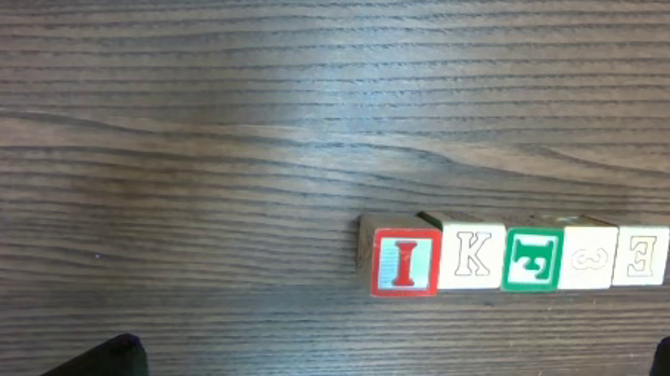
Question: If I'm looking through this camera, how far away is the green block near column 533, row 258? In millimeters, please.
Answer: 208 mm, roughly.

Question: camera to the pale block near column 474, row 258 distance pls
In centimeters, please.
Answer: 20 cm from the camera.

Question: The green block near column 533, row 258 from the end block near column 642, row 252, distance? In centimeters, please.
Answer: Just about 6 cm.

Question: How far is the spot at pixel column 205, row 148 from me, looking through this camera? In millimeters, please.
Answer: About 213 mm.

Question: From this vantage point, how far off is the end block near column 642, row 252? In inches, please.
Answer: It's about 9 in away.

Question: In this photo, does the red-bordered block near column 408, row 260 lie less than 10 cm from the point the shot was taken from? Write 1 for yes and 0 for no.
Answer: 0

